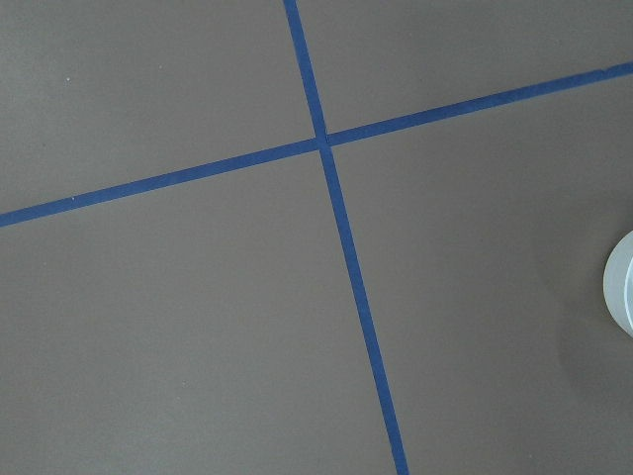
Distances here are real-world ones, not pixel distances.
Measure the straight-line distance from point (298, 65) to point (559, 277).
27.3 cm
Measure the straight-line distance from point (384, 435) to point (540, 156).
26.2 cm
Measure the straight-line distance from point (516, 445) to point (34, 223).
43.6 cm
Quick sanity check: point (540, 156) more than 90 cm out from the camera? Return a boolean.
false
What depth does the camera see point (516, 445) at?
38.2 cm
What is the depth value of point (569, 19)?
36.8 cm
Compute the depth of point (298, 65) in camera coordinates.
36.6 cm
